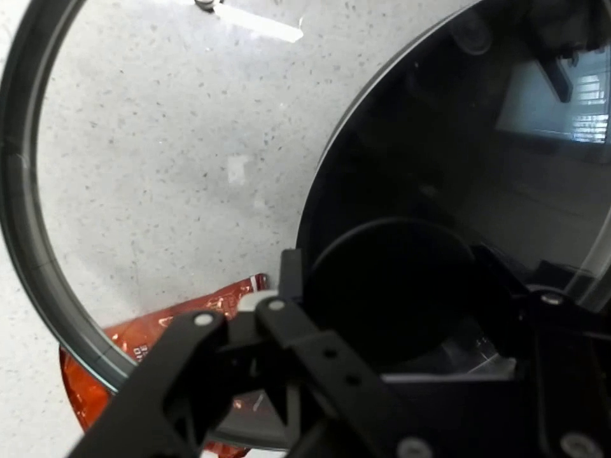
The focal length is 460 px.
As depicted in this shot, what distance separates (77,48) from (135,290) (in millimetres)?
149

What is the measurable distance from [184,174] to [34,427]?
0.804 ft

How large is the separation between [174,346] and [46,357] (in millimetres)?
274

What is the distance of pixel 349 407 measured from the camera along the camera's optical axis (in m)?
0.079

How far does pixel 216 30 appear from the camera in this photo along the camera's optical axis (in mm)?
235

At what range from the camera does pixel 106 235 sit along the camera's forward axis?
283 mm

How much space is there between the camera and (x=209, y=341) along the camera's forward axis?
0.360 feet

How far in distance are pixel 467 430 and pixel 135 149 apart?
23.2cm

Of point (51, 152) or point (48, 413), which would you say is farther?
point (48, 413)

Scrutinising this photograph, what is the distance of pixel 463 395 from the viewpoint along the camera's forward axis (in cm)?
8.9

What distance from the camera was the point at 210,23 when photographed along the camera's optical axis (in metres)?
0.233

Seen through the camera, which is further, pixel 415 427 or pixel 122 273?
pixel 122 273

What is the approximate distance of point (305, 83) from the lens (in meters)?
0.249

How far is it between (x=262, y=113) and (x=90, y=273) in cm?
15.2

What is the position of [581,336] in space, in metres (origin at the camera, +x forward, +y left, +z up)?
(0.098, -0.058, -0.022)

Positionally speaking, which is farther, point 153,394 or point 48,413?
point 48,413

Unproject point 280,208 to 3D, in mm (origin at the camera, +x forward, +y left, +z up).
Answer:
(282, 15, 13)

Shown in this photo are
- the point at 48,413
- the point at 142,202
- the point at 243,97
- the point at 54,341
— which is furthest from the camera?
the point at 48,413

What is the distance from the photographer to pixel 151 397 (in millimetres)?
89

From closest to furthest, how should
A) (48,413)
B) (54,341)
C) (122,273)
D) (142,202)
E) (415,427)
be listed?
(415,427), (142,202), (122,273), (54,341), (48,413)

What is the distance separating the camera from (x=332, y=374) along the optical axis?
0.087 m

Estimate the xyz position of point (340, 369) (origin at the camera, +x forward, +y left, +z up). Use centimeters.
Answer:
(8.9, -0.7, -2.7)

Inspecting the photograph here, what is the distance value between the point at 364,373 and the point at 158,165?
0.211 m
